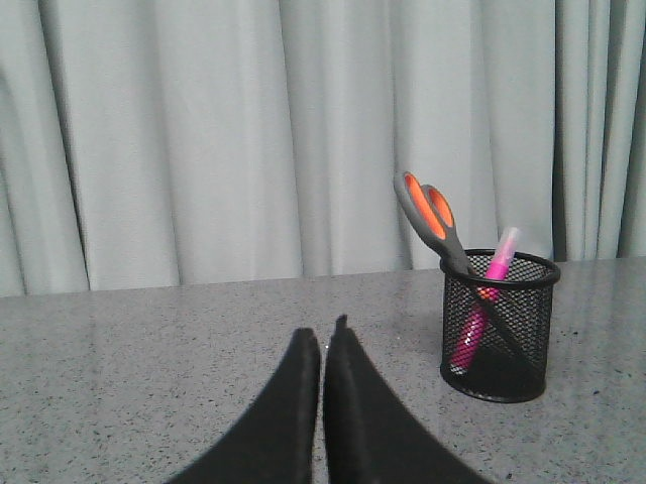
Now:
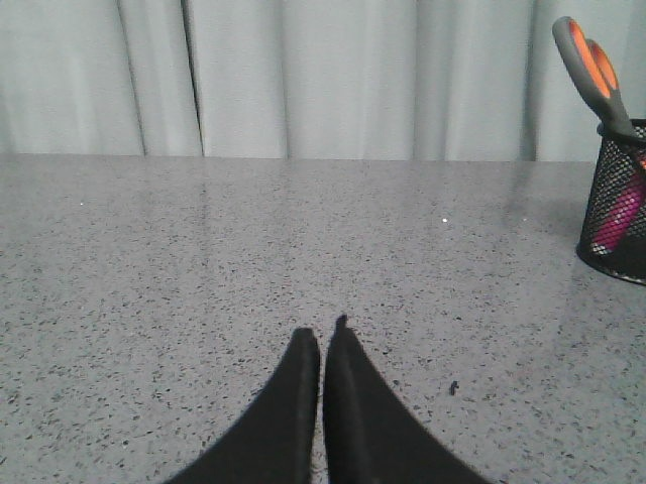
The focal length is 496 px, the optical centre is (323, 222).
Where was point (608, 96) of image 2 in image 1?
[443, 236]
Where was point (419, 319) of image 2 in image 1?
hidden
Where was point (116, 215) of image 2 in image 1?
out of view
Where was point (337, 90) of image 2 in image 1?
[226, 217]
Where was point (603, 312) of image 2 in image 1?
[458, 436]
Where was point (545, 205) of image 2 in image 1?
[417, 319]
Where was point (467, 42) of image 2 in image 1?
[340, 172]
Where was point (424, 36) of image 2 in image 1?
[302, 167]
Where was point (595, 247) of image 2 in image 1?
[452, 368]
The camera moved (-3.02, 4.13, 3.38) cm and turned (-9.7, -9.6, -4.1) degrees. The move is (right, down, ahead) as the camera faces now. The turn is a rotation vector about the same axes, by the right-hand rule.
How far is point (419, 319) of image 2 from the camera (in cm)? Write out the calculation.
In image 1: hidden, so can't triangulate
Depth ≈ 29.6 cm
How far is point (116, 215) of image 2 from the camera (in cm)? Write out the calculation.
In image 1: out of view, so can't triangulate
Depth ≈ 45.1 cm
